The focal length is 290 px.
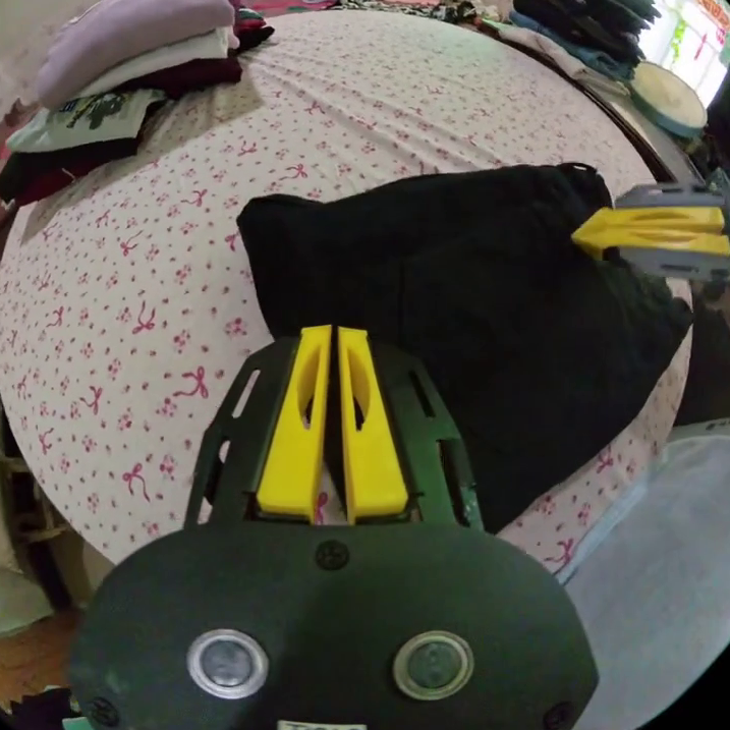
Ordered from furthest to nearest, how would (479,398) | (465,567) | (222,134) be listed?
(222,134) > (479,398) > (465,567)

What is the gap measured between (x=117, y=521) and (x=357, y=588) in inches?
11.30

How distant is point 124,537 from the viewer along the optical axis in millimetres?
181

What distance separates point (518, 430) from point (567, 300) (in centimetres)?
11.9

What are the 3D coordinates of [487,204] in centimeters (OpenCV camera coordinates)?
(11.2, -13.9, 21.8)

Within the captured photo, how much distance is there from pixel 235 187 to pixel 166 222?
9.2cm

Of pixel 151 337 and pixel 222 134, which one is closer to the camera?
pixel 151 337

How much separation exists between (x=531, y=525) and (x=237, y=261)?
1.188 ft

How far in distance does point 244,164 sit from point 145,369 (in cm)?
26.4

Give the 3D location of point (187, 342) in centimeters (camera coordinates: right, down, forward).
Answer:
(-15.8, -1.7, 22.5)

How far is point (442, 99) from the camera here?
32.8 centimetres

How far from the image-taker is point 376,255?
20.9cm

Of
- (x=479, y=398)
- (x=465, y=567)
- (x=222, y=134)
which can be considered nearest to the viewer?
(x=465, y=567)

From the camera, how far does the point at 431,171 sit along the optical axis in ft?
0.924

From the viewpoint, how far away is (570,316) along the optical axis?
209 millimetres

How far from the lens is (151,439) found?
0.205 meters

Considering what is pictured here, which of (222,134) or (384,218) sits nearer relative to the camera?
(384,218)

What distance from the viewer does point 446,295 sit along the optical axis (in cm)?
20.6

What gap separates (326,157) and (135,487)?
1.322 feet

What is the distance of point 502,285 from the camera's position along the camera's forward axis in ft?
0.692

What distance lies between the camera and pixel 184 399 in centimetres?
21.5

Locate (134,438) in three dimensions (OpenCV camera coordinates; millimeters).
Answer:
(-204, 72, 203)

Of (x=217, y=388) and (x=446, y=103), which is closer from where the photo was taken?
(x=217, y=388)
